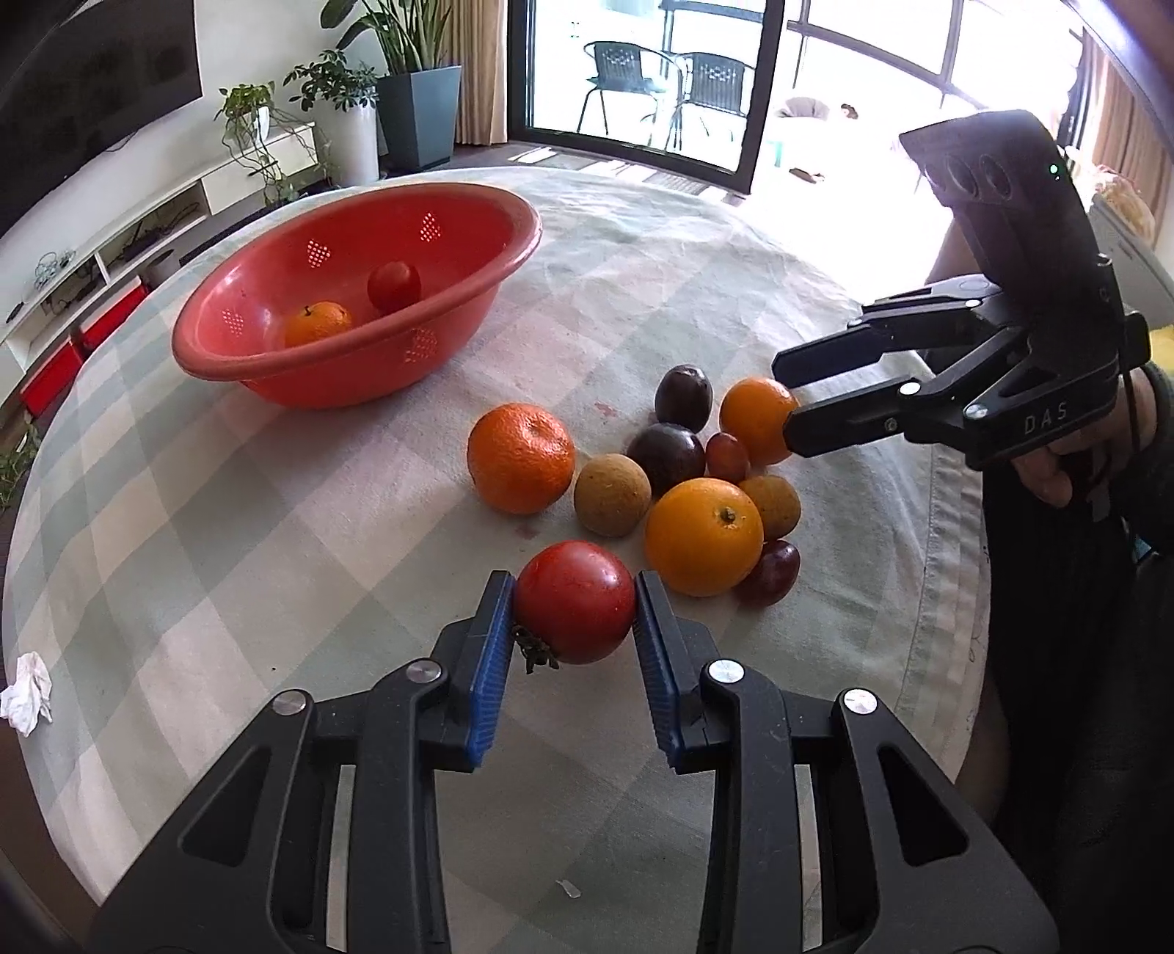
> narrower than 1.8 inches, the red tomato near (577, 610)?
Yes.
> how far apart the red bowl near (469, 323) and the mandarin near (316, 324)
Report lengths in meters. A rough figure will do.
Approx. 0.08 meters.
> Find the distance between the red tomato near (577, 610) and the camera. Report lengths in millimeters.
Approx. 100 millimeters.
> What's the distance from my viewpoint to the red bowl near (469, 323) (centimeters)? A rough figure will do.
Approx. 19 centimeters.
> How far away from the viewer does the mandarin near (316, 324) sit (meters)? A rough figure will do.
Approx. 0.19 meters.
